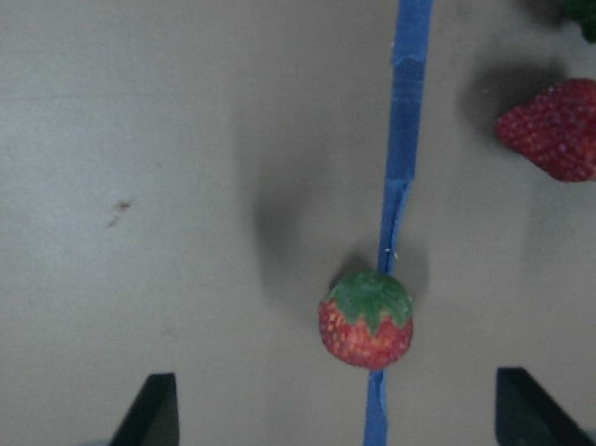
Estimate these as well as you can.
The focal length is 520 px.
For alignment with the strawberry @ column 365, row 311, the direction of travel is right.
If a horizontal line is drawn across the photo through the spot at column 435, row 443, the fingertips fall above it.
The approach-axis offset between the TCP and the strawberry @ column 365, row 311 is 0.8cm.
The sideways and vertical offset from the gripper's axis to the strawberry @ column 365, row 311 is 1.1cm to the right and 2.0cm up.
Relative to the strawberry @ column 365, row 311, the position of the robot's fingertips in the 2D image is lower.
